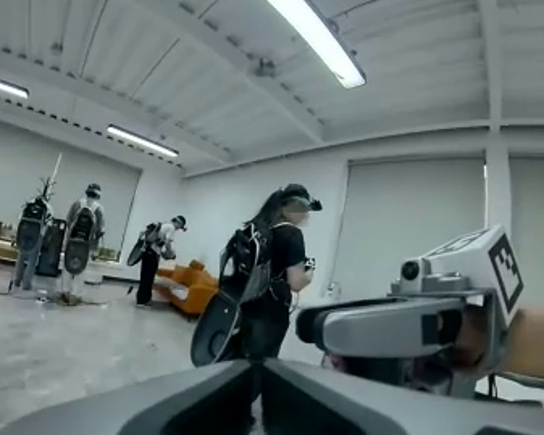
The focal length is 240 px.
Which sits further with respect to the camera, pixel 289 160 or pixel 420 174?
pixel 289 160

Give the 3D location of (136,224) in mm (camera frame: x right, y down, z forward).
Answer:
(-2898, 115, 4764)

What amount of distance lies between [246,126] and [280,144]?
58.2cm

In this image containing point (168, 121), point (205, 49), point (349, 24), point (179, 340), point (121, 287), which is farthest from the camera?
point (121, 287)

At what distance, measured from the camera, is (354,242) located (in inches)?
114.26

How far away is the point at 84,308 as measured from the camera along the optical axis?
2.56 meters

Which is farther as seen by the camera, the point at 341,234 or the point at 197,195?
the point at 197,195

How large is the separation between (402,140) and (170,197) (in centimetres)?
452.4

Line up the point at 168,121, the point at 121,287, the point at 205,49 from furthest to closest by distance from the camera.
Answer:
the point at 121,287
the point at 168,121
the point at 205,49

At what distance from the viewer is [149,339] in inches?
90.80

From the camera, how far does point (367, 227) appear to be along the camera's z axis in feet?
9.35

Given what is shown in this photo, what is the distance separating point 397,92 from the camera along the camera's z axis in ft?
7.32

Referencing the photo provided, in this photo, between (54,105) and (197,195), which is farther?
(197,195)

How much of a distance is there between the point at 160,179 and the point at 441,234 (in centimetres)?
506.1

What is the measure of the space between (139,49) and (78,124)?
3015mm

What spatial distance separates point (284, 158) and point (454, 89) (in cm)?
247.5

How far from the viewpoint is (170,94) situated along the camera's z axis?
2.90 metres

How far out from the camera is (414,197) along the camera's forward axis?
8.502 ft

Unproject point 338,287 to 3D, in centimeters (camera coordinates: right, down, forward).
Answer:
(74.9, 77.6, 261.9)

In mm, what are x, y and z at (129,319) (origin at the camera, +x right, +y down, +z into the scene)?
(-1862, 1330, 2709)

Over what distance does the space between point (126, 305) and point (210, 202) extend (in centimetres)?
253.7

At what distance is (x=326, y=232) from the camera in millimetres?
3051

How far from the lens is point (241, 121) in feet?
11.16
